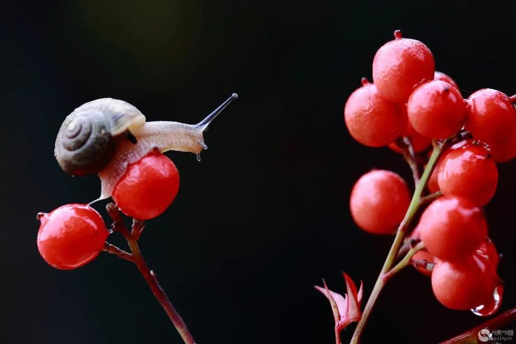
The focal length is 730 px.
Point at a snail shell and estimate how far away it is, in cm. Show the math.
Location: (94, 135)
Opposite edges: (59, 165), (128, 103)
Apparent size = √((128 - 59)² + (165 - 103)²) = 93 px
Real size ≈ 1.1 cm
Depth = focal length × real size / apparent size = 730 × 1.1 / 93 = 8.6 cm
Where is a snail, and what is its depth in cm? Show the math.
Location: (121, 140)
Opposite edges: (54, 150), (237, 96)
Apparent size = √((237 - 54)² + (150 - 96)²) = 191 px
Real size ≈ 2.2 cm
Depth = focal length × real size / apparent size = 730 × 2.2 / 191 = 8.4 cm
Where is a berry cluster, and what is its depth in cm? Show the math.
Location: (445, 177)
Opposite edges: (398, 30), (478, 313)
Apparent size = √((478 - 398)² + (313 - 30)²) = 294 px
Real size ≈ 3.3 cm
Depth = focal length × real size / apparent size = 730 × 3.3 / 294 = 8.2 cm
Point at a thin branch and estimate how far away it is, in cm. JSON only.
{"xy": [409, 157], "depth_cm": 9.3}
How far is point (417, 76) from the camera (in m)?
0.083
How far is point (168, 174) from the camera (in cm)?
8.2
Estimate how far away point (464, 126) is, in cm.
8.2
